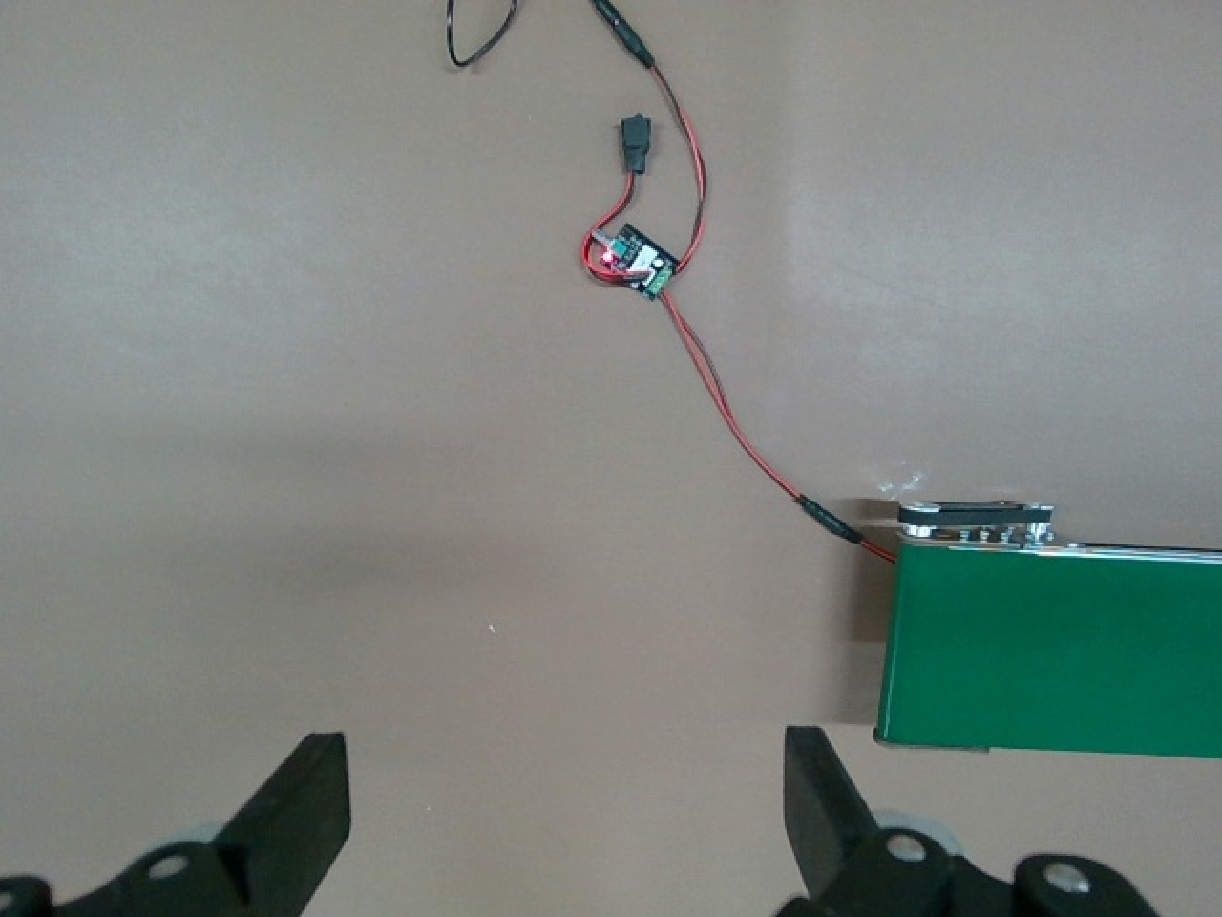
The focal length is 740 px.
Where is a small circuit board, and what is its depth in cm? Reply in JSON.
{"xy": [634, 253], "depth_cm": 53.9}
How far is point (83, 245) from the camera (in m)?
0.549
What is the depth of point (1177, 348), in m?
0.557
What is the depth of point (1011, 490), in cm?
57.6
